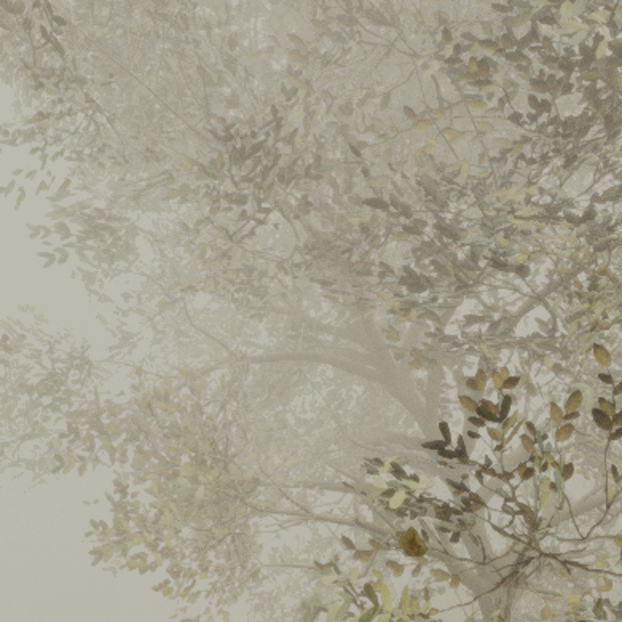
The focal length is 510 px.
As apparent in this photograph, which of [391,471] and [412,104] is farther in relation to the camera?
[412,104]

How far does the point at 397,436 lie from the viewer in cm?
981

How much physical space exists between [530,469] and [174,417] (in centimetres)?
959

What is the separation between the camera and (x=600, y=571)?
3.02m

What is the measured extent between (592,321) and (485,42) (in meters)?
2.55

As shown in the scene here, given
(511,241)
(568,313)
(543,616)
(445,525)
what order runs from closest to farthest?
(543,616), (568,313), (445,525), (511,241)

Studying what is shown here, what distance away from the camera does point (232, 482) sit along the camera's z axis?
21.1 ft

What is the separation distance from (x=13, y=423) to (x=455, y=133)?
8.16 meters

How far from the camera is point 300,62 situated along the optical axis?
6.64 meters

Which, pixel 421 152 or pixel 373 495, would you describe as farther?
pixel 421 152

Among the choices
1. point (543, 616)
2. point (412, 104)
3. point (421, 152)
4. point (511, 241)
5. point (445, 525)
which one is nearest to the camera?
point (543, 616)

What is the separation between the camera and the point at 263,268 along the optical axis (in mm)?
8004

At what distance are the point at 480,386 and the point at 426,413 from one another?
539 centimetres

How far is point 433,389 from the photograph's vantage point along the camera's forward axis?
855 cm

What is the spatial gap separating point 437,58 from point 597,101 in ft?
8.02

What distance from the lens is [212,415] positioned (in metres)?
7.38

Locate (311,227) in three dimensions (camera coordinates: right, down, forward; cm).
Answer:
(4, -128, 832)

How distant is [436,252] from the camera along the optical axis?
19.9ft

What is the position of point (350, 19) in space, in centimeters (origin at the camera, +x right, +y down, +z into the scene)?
(46, -320, 607)

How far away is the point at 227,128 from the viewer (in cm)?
505

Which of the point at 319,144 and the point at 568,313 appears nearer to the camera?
the point at 568,313
